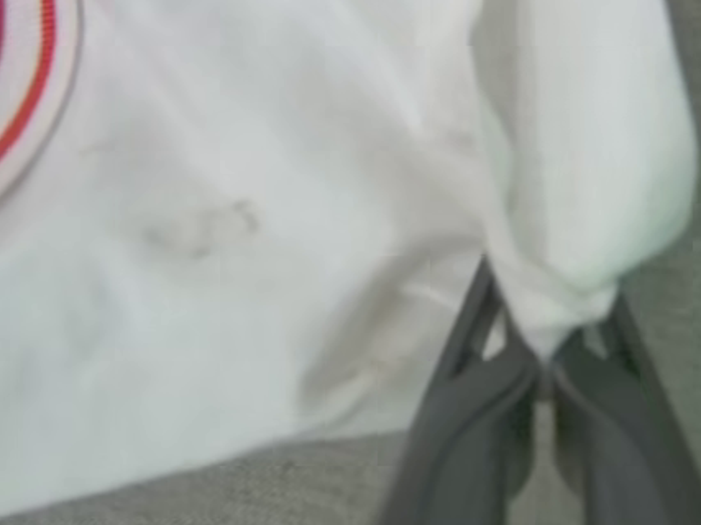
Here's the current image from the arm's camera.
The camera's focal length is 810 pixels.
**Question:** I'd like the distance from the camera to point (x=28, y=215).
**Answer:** About 13.4 centimetres

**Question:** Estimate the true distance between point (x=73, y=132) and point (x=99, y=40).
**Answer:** About 1.5 centimetres

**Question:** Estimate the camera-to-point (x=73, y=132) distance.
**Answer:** About 13.6 centimetres

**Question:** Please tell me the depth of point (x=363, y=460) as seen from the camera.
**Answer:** About 13.4 centimetres

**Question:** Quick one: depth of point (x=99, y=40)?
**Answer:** About 13.6 centimetres

